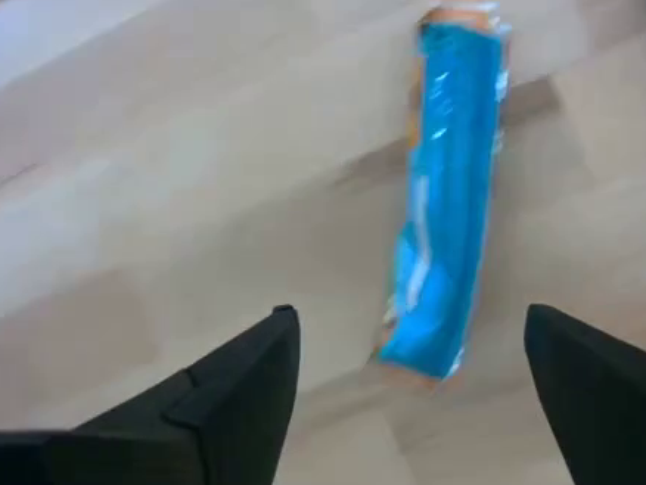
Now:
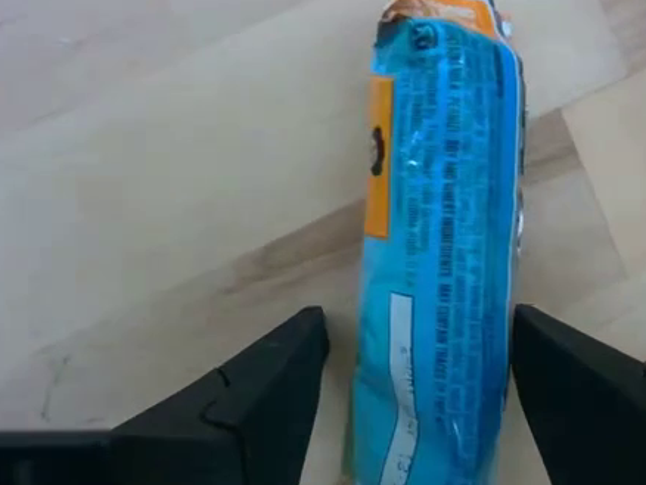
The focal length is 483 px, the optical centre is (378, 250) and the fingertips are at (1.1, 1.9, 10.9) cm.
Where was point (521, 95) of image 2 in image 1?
[504, 68]
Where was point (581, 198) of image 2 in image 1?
[565, 133]
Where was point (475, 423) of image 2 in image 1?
[464, 255]
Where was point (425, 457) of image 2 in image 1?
[434, 274]
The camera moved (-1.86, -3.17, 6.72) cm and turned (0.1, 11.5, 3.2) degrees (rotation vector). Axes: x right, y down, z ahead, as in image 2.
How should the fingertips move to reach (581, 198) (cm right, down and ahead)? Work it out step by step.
Match in image 1: (565, 133)
Lens distortion: small
Without the rotation = (565, 133) rotated by (-0.1, -11.5, -3.2) degrees = (454, 133)
Parallax in x = 454 − 581 = -127 px
Pixels from centre = 454 − 378 = 76 px
Depth = (focal length × move right − pixels from centre × move ahead) / parallax = (483 × (-1.86) − 76 × 6.72) / (-127) = (-898.38 − 510.72) / (-127) = -1409.1 / (-127) = 11.1 cm
Right of the camera = (x − centre x) × depth / focal length = (581 − 378) × 11.1 / 483 = 4.7 cm
Down from the camera = (y − centre y) × depth / focal length = (198 − 250) × 11.1 / 483 = -1.2 cm
Offset = (right, down, depth) − fingertips = (4.7, -1.2, 11.1) − (1.1, 1.9, 10.9) = (3.6, -3.1, 0.2) cm
Is that point where the fingertips would close? no
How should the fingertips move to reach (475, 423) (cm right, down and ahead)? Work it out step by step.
Match in image 1: (464, 255)
Lens distortion: small
Without the rotation = (464, 255) rotated by (-0.1, -11.5, -3.2) degrees = (366, 254)
Parallax in y = 254 − 423 = -169 px
Pixels from centre = 254 − 250 = 4 px
Depth = (focal length × move down − pixels from centre × move ahead) / parallax = (483 × (-3.17) − 4 × 6.72) / (-169) = (-1531.11 − 26.88) / (-169) = -1557.99 / (-169) = 9.2 cm
Right of the camera = (x − centre x) × depth / focal length = (475 − 378) × 9.2 / 483 = 1.8 cm
Down from the camera = (y − centre y) × depth / focal length = (423 − 250) × 9.2 / 483 = 3.3 cm
Offset = (right, down, depth) − fingertips = (1.8, 3.3, 9.2) − (1.1, 1.9, 10.9) = (0.7, 1.4, -1.7) cm
Is that point where the fingertips would close? yes
